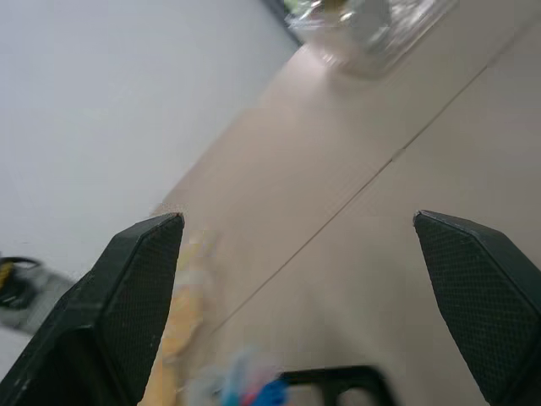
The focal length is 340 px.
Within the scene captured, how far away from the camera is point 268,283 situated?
286mm

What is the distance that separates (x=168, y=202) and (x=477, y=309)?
2.128 ft

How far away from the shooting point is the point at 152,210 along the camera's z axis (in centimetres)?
70.6

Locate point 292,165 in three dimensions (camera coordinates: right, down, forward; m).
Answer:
(0.025, -0.043, 0.371)

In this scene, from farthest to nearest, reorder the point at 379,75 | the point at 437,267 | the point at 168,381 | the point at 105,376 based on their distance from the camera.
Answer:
1. the point at 379,75
2. the point at 168,381
3. the point at 437,267
4. the point at 105,376

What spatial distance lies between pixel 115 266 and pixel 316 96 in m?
0.399

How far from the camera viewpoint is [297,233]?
11.65 inches

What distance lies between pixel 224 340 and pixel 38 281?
0.897 ft

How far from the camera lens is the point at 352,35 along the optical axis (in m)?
0.345

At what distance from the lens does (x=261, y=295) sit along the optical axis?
284 millimetres

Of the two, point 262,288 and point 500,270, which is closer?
point 500,270

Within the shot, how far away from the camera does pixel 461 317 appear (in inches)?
3.08

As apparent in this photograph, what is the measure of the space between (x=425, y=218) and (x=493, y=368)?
0.042 m

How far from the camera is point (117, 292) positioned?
0.198 ft

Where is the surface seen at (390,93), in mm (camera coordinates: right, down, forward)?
(112, -104, 311)

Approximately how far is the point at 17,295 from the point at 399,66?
1.602 feet

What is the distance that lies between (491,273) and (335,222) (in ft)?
0.661

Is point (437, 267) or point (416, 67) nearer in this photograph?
point (437, 267)

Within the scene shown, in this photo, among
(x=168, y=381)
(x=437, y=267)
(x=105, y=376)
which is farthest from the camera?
(x=168, y=381)

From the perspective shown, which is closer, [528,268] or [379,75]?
[528,268]

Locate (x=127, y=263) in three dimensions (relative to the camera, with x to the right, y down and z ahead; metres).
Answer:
(-0.028, 0.012, 0.066)

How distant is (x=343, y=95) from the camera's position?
0.374m

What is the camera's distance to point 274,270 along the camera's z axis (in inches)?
11.44
